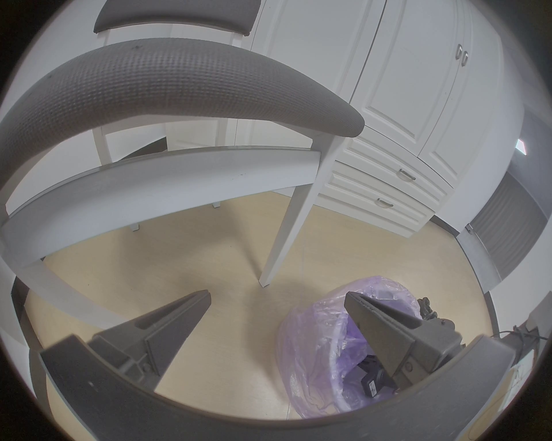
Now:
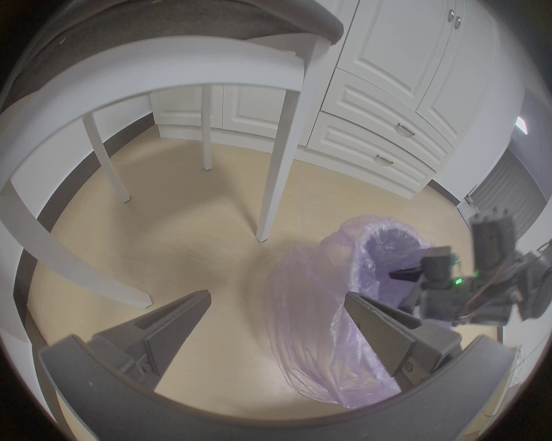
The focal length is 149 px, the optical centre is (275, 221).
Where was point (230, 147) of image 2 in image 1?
hidden
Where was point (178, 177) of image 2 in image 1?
[187, 212]
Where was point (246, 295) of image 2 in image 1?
[248, 337]
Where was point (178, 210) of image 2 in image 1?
[186, 248]
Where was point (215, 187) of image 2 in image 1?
[223, 226]
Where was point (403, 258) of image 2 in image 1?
hidden
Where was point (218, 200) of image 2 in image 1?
[225, 241]
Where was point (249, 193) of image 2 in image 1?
[254, 236]
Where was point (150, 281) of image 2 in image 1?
hidden
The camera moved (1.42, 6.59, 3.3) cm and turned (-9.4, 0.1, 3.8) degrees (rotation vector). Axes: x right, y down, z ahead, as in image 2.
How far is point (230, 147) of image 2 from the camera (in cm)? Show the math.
In image 1: hidden, so can't triangulate
Estimated depth ≈ 67.5 cm
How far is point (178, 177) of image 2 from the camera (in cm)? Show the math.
In image 1: (187, 212)
Lens distortion: too large to triangulate
Estimated depth ≈ 48.9 cm
